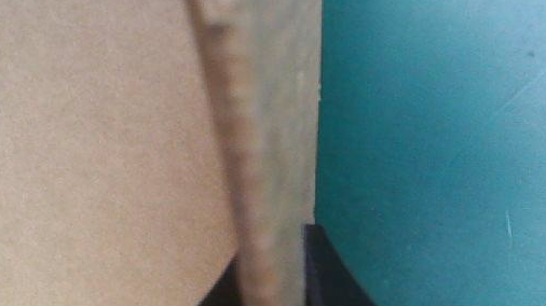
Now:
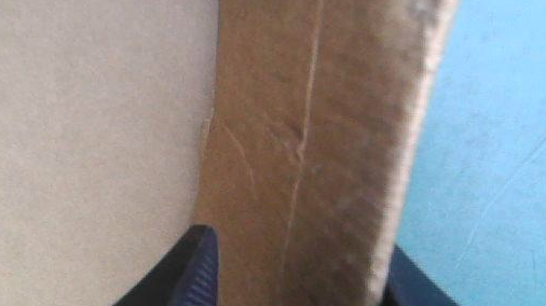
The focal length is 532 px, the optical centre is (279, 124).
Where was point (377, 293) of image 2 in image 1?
moved
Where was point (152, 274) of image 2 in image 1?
on the gripper
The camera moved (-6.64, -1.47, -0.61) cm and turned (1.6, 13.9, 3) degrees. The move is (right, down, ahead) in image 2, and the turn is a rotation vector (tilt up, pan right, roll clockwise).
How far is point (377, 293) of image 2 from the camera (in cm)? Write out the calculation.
Same point in image 1: it moved, so can't triangulate
Depth ≈ 9.4 cm
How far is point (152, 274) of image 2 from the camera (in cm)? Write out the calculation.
Same point in image 1: it moves with the camera, so can't triangulate
Depth ≈ 9.5 cm
